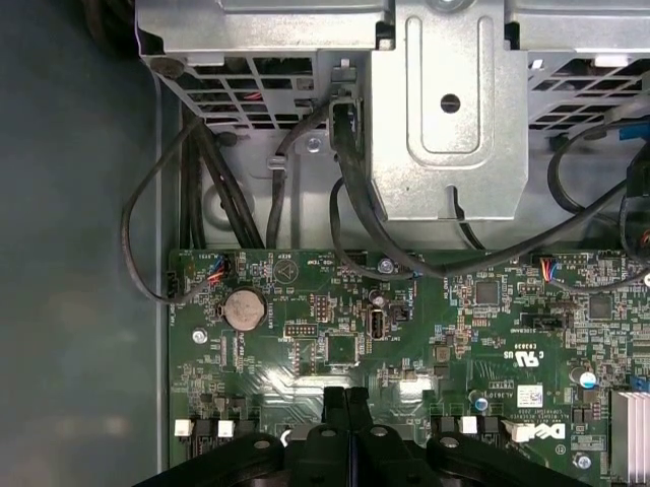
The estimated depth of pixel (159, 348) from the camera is 0.20 m.
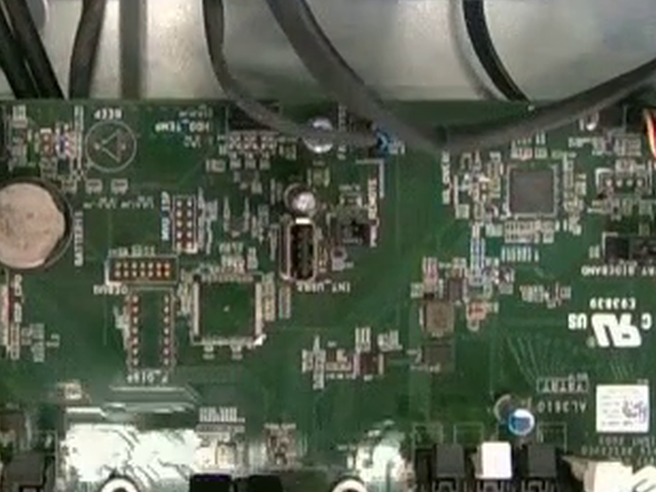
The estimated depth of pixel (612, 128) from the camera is 0.22 m.
